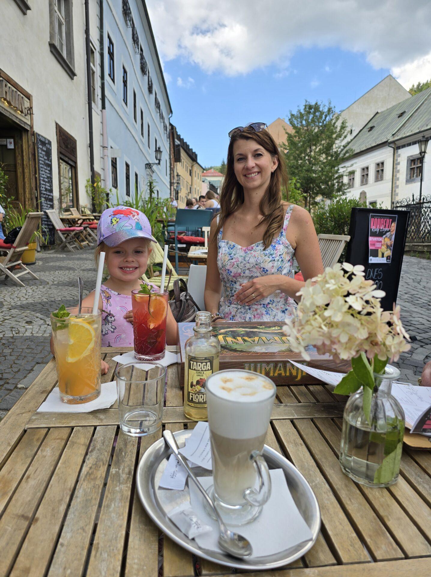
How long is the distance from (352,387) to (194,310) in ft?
5.15

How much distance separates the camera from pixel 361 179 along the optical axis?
1065 inches

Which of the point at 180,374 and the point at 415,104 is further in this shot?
the point at 415,104

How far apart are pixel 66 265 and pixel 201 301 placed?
5187 millimetres

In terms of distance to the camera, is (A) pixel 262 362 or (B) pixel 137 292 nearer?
(A) pixel 262 362

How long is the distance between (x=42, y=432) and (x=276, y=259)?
1500 mm

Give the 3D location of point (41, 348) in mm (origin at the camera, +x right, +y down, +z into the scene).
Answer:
(-1475, 509, 3227)

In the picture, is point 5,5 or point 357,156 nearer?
point 5,5

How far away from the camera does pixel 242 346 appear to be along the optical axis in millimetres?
1187

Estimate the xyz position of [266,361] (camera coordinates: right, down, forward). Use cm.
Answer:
(15, 21, 111)

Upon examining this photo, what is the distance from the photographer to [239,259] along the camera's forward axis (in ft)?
6.90

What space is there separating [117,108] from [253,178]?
13728mm

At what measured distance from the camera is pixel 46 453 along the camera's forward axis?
799 mm

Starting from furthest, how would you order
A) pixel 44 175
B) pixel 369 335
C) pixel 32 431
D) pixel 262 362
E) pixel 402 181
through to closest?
pixel 402 181 → pixel 44 175 → pixel 262 362 → pixel 32 431 → pixel 369 335

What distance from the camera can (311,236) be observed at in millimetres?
2107

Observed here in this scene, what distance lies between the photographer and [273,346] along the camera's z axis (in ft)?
3.91

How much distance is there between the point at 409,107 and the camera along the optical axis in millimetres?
23969

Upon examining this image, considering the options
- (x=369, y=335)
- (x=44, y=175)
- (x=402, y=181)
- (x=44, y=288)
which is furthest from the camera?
(x=402, y=181)

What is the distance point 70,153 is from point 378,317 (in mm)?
11043

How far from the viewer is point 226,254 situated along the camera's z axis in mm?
2141

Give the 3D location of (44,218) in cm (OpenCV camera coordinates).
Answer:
(-396, -162, 880)

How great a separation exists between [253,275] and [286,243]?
253 millimetres

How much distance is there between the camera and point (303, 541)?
1.90ft
